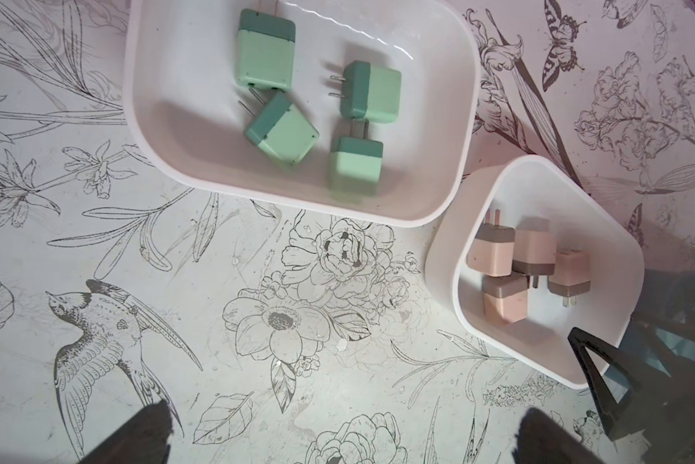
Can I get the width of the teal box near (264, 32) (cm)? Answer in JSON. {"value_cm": 4.0}
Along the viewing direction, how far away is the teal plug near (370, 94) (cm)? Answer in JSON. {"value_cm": 29.5}
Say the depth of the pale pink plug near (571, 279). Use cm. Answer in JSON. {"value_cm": 40.7}
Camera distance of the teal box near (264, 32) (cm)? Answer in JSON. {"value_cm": 26.1}
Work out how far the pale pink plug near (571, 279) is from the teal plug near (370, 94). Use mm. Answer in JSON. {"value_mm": 308}
